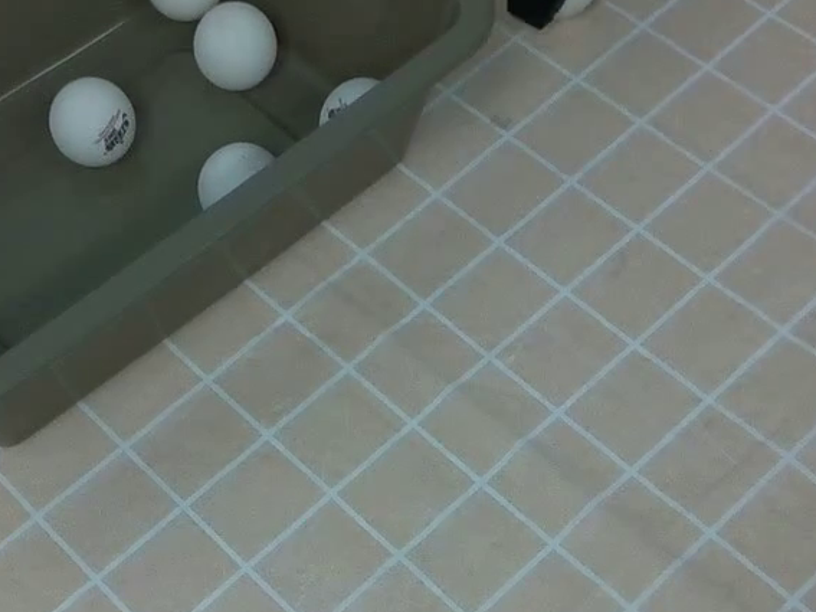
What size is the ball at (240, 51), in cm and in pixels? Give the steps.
Actual span ≈ 4.0 cm
Edge pixels: (204, 15), (265, 76)
Apparent span = √((265 - 204)² + (76 - 15)²) = 86 px
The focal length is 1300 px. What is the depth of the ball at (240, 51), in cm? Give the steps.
Depth = focal length · actual span / apparent span = 1300 · 4.0 / 86 = 60.5 cm
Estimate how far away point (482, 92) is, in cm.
63.2
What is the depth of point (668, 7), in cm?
64.8
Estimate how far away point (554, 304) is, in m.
0.57
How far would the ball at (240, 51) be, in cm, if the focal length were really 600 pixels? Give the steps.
Depth = focal length · actual span / apparent span = 600 · 4.0 / 86 = 27.9 cm
